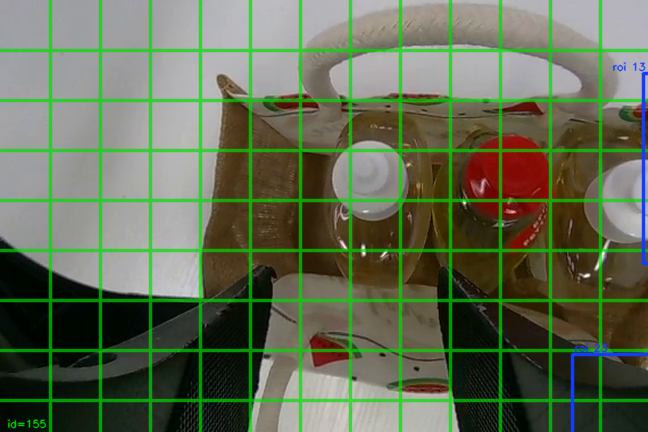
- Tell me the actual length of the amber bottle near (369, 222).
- 8.5 centimetres
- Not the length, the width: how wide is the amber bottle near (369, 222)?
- 4.8 centimetres
